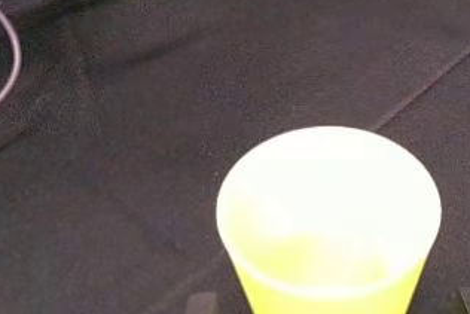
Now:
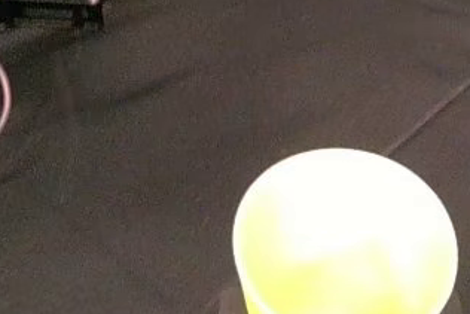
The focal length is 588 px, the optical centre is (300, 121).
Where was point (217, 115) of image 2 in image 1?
[227, 74]
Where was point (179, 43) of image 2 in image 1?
[188, 7]
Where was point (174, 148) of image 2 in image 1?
[184, 106]
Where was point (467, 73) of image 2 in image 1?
out of view
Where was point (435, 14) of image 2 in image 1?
out of view
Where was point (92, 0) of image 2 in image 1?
out of view
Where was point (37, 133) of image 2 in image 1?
[48, 93]
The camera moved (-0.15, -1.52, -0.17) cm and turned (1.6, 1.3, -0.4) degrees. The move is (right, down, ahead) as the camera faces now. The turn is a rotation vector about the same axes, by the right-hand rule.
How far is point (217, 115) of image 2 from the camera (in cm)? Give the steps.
In image 1: (227, 74)
Lens distortion: small
With the camera's turn undone = (227, 74) rotated by (-1.6, -1.3, 0.4) degrees = (214, 90)
Shift in y = 90 − 115 = -25 px
Pixels from centre = 90 − 121 = -31 px
Depth = (focal length × move down − pixels from centre × move ahead) / shift = (588 × (-1.52) − (-31) × (-0.17)) / (-25) = (-893.76 − 5.27) / (-25) = -899.03 / (-25) = 36.0 cm
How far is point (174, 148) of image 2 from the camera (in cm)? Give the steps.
In image 1: (184, 106)
Lens distortion: small
With the camera's turn undone = (184, 106) rotated by (-1.6, -1.3, 0.4) degrees = (170, 122)
Shift in y = 122 − 148 = -26 px
Pixels from centre = 122 − 121 = 1 px
Depth = (focal length × move down − pixels from centre × move ahead) / shift = (588 × (-1.52) − 1 × (-0.17)) / (-26) = (-893.76 − (-0.17)) / (-26) = -893.59 / (-26) = 34.4 cm
